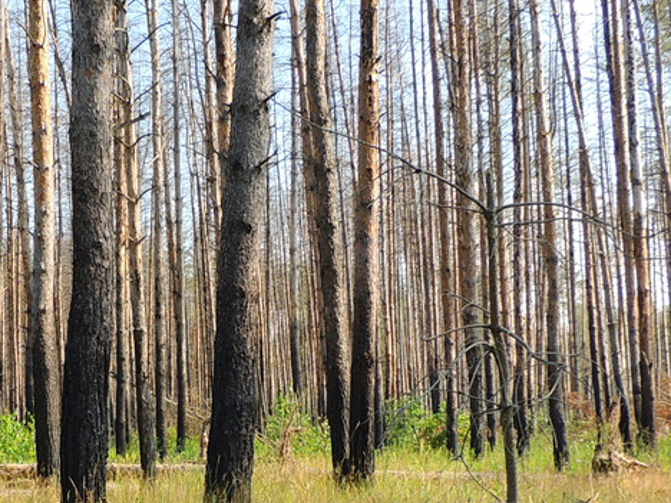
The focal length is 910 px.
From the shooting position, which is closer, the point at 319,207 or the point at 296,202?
the point at 319,207

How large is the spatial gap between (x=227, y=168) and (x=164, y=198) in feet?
48.5

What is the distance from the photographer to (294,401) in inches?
752

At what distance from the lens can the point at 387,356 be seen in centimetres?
2692

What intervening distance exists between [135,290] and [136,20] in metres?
8.21

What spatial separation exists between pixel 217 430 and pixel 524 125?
33.1ft

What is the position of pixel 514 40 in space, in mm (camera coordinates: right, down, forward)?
(2407, -2950, 14686)

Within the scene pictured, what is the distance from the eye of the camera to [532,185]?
20339mm

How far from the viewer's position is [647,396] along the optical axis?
13972 millimetres

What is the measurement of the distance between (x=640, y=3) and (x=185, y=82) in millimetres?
10066

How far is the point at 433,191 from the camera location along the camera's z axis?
22253 millimetres

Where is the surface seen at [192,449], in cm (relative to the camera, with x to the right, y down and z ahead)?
(-273, 381, 1721)

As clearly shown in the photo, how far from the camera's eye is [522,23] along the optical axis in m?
22.9

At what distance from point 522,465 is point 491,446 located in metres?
2.56

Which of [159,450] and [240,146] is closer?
[240,146]

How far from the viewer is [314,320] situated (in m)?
28.2

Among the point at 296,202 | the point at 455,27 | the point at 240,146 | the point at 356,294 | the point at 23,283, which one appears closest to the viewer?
the point at 240,146

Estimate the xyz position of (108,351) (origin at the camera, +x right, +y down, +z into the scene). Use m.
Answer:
(-1.52, 0.66, 5.95)

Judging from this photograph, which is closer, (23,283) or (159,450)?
(159,450)

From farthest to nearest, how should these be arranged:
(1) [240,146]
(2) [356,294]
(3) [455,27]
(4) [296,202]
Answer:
(4) [296,202] → (3) [455,27] → (2) [356,294] → (1) [240,146]

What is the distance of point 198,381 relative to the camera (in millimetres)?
28173

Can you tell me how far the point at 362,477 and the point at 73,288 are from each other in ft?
11.7

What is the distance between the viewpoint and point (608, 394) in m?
22.8
